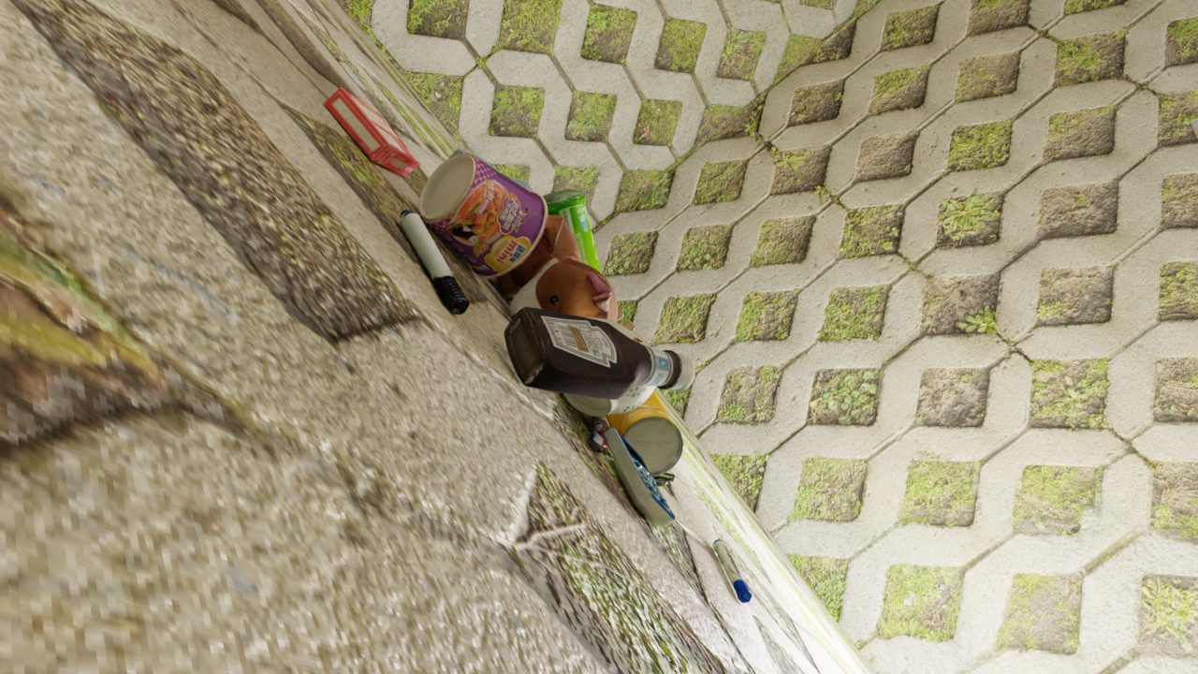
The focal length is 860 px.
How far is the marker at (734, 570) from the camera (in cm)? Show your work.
Edges: (715, 539), (747, 602)
Actual size across the view ≈ 8.4 cm
Size in pixels = √((747 - 715)² + (602 - 539)²) = 71 px
Distance = focal length · actual size / size in pixels = 860 · 8.4 / 71 = 101.7 cm
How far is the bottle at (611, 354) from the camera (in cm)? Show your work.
Edges: (505, 343), (694, 375)
Actual size across the view ≈ 17.3 cm
Size in pixels = √((694 - 505)² + (375 - 343)²) = 192 px
Distance = focal length · actual size / size in pixels = 860 · 17.3 / 192 = 77.5 cm
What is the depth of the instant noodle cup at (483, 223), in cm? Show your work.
Edges: (425, 184), (533, 249)
Actual size across the view ≈ 13.2 cm
Size in pixels = √((533 - 425)² + (249 - 184)²) = 126 px
Distance = focal length · actual size / size in pixels = 860 · 13.2 / 126 = 90.1 cm
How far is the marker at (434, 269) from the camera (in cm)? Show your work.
Edges: (404, 210), (462, 314)
Actual size across the view ≈ 9.7 cm
Size in pixels = √((462 - 404)² + (314 - 210)²) = 119 px
Distance = focal length · actual size / size in pixels = 860 · 9.7 / 119 = 70.1 cm
